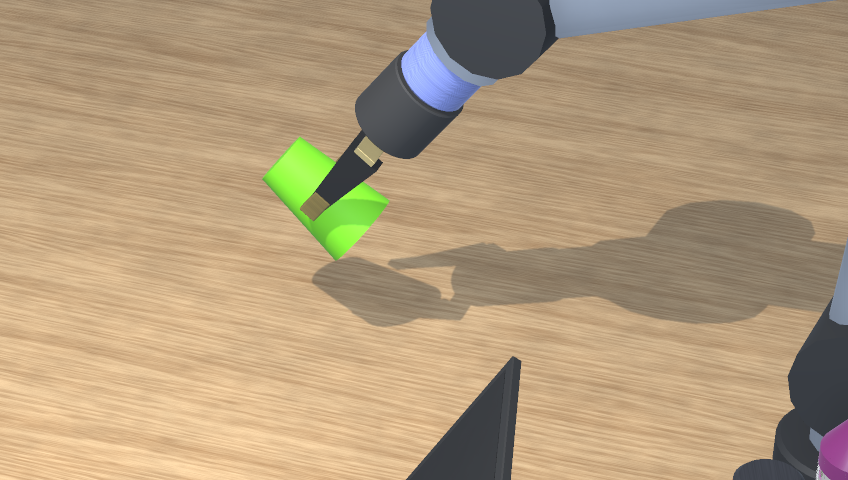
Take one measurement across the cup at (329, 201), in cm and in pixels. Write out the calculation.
Real size ≈ 9.8 cm
Opposite edges: (280, 157), (364, 232)
Size in pixels = √((364 − 280)² + (232 − 157)²) = 113 px
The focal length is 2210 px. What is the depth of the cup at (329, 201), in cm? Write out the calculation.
Depth = focal length × real size ÷ size in pixels = 2210 × 9.8 ÷ 113 = 191.7 cm
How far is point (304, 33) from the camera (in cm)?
257.7
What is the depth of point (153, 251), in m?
2.135
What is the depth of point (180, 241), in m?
2.153
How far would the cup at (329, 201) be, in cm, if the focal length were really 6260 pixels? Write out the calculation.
Depth = focal length × real size ÷ size in pixels = 6260 × 9.8 ÷ 113 = 542.9 cm
